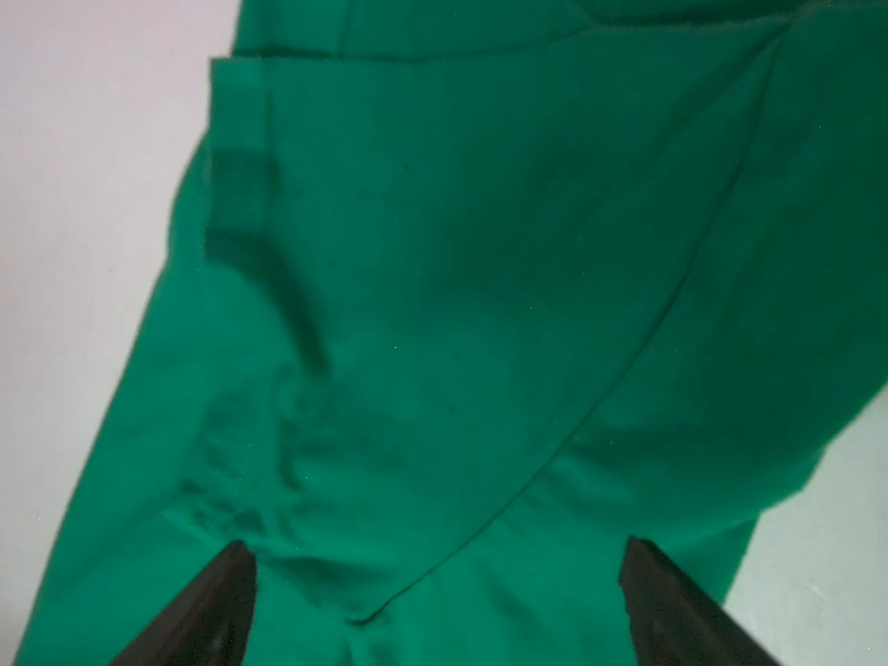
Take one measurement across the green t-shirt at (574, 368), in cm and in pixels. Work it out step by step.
Actual span ≈ 22.9 cm
Edges: (169, 235), (824, 451)
Apparent span = sqrt((824 - 169)^2 + (451 - 235)^2) = 690 px
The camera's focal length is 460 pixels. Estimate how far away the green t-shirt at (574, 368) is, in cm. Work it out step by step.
Distance from the camera = focal length * actual span / apparent span = 460 * 22.9 / 690 = 15.3 cm
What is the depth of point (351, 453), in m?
0.161
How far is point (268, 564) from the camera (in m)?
0.167
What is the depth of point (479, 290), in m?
0.151
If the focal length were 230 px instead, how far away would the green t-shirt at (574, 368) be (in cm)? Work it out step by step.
Distance from the camera = focal length * actual span / apparent span = 230 * 22.9 / 690 = 7.6 cm
